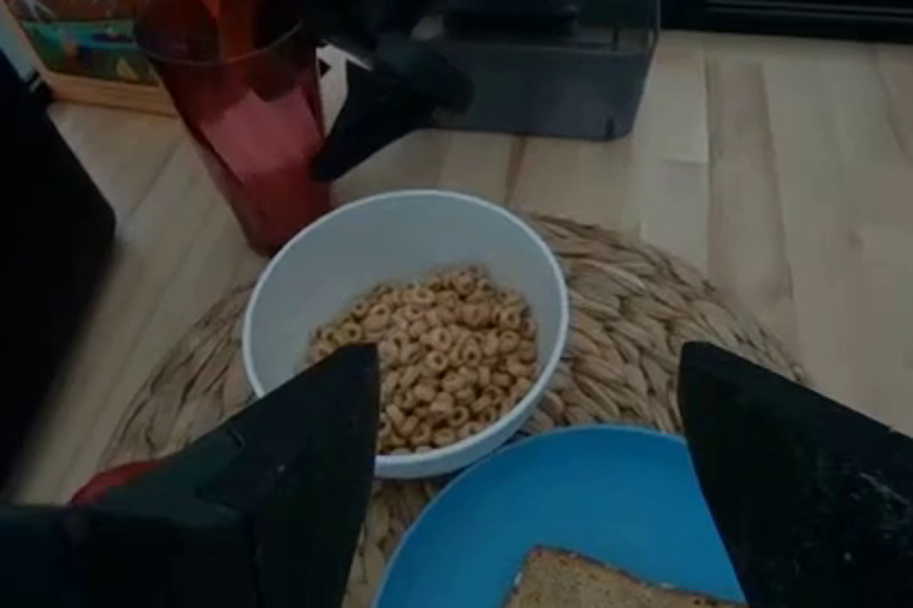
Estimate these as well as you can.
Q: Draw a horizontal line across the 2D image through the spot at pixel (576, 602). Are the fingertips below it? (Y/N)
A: N
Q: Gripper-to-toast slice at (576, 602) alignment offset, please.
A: right by 3.3 centimetres, down by 19.7 centimetres
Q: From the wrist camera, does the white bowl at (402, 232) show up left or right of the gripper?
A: left
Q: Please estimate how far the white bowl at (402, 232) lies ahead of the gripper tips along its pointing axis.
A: 27.7 centimetres
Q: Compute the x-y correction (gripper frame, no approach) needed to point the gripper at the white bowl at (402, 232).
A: left by 5.3 centimetres, down by 6.5 centimetres
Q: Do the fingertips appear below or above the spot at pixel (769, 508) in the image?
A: above
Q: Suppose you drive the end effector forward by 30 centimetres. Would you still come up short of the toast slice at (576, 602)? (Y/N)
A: N
